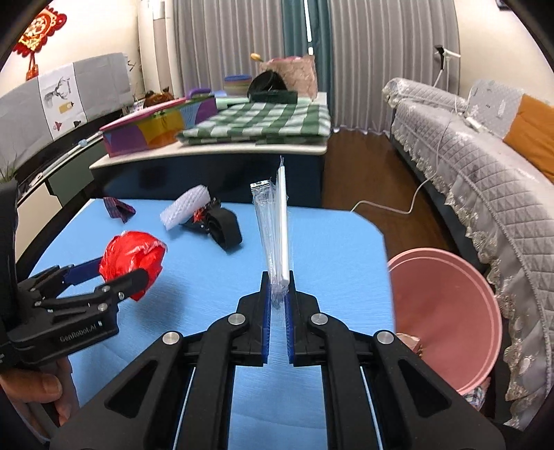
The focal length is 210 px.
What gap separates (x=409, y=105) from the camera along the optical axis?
98.0 centimetres

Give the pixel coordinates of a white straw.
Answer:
[281,225]

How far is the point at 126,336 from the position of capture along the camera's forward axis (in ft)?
0.584

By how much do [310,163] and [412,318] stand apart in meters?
0.384

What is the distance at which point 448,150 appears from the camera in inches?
23.26

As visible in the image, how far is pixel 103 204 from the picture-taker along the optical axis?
1.365 ft

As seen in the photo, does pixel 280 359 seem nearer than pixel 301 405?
No

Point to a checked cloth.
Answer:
[263, 123]

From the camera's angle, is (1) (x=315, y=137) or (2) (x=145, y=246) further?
(1) (x=315, y=137)

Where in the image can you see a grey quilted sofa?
[485, 180]

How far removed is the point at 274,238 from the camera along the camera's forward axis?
132 millimetres

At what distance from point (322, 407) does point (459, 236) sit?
0.741 meters

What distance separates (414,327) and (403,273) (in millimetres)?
179

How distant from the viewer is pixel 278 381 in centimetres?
15.3

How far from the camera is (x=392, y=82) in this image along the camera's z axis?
1.146 metres

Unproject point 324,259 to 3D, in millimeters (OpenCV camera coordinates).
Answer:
(59, 40, 259)

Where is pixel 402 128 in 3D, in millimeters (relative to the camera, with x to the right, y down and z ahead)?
(818, -643, 1100)

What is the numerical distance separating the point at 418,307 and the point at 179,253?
1.488 feet

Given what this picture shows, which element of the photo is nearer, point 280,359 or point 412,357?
point 412,357

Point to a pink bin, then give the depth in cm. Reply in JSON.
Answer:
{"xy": [447, 318], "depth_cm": 29.0}

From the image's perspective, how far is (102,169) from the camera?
381 mm
